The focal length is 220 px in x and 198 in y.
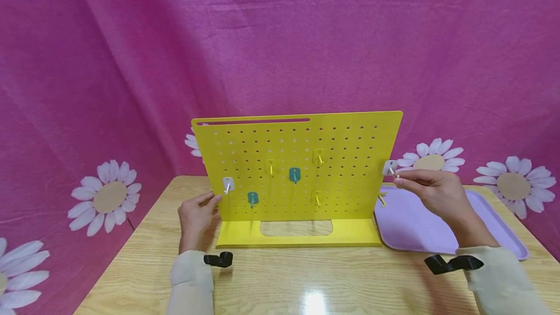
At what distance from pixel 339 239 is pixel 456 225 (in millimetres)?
251

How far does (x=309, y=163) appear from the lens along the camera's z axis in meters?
0.476

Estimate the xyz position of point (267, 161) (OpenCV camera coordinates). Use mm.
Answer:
(-20, 10, 474)

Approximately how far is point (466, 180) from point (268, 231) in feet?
1.984

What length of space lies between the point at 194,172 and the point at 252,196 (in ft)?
1.045

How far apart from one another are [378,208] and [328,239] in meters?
0.179

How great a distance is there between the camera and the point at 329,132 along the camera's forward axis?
433 millimetres

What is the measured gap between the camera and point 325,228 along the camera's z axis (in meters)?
0.563

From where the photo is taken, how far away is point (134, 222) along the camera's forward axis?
579 millimetres

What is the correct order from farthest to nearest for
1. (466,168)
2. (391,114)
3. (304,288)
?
(466,168) > (304,288) > (391,114)

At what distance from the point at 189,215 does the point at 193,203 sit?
3.7cm

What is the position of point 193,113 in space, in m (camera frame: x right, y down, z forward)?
(-0.216, -0.130, 0.571)

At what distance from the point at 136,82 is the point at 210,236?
1.513 ft

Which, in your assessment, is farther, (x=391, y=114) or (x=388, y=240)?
(x=388, y=240)

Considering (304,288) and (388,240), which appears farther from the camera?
(388,240)

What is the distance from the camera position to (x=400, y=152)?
60.6cm

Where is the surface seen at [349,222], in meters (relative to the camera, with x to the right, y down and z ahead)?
(0.190, 0.189, 0.572)

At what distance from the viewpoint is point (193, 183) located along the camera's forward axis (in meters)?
0.720

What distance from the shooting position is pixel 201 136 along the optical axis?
0.444 meters

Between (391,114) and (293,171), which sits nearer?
(391,114)

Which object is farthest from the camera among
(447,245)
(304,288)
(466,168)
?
(466,168)

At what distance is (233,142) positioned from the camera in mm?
450

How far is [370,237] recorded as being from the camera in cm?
53.1
